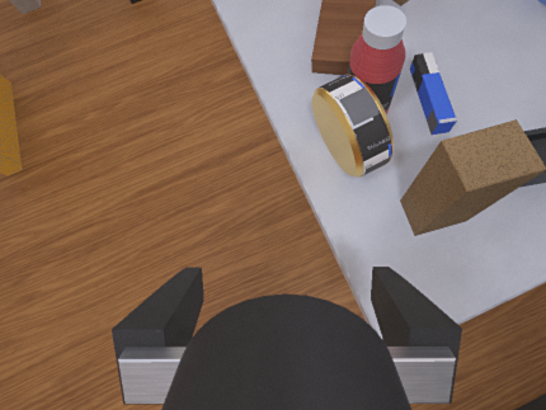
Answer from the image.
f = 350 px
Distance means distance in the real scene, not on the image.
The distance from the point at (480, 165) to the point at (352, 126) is 9.2 cm.
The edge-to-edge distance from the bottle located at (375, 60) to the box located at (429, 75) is 3.1 cm.
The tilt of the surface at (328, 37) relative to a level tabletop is 0°.
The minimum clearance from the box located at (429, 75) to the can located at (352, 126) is 6.0 cm.
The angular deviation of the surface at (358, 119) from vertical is 68°.
